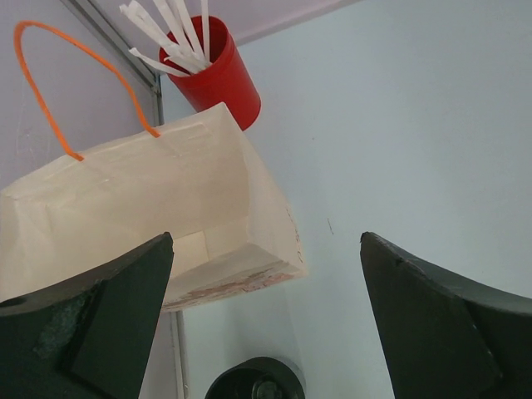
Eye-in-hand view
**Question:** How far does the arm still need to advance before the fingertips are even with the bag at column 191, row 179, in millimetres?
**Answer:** about 156 millimetres

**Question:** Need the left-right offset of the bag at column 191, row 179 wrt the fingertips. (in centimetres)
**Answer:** left by 7.9 centimetres

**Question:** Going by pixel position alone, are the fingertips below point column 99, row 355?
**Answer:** no

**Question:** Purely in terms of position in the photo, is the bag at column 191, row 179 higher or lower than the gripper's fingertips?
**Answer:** higher

